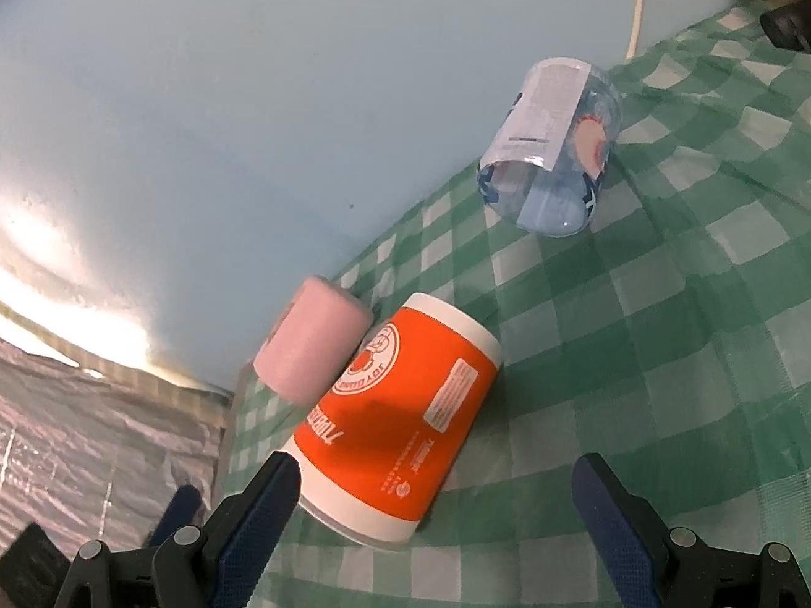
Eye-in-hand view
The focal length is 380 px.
Is less or more of the checkered cloth at column 742, row 328 found on the photo's left half than on its right half?

less

Ranking the objects by how close they appear to the image's bottom edge, closest first, does the pink bottle at column 323, row 325 rank above the orange cup at column 375, row 451?

no

If this were one lens of a stereo pair, which would show the smaller disparity between left and right images: the pink bottle at column 323, row 325 or the orange cup at column 375, row 451?

the pink bottle

